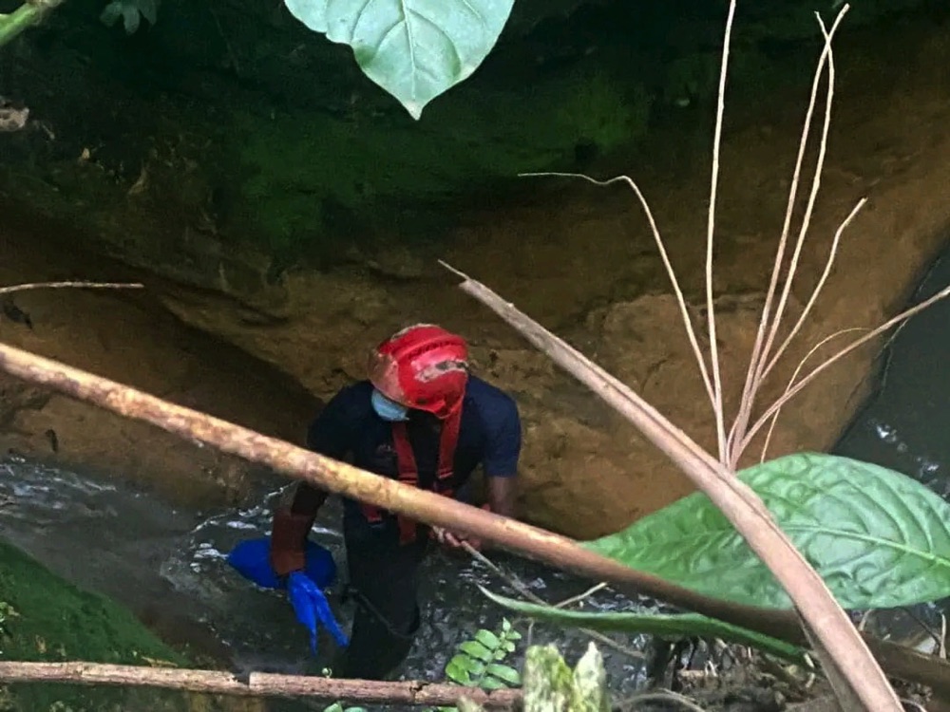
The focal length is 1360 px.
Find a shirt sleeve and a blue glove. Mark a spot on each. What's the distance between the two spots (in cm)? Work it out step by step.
Shirt sleeve: pixel (503, 440), depth ≈ 357.9 cm
Blue glove: pixel (313, 608), depth ≈ 383.3 cm
Gap in the image plane ≈ 72.4 cm
Depth gap = 383.3 - 357.9 = 25.4 cm
Distance = sqrt(gap in the image plane^2 + depth gap^2) = sqrt(72.4^2 + 25.4^2) = 76.7 cm
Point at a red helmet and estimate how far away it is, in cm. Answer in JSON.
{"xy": [422, 369], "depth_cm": 326.2}
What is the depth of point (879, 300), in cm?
389.7
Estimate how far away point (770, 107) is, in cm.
354.0
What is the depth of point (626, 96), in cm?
347.0
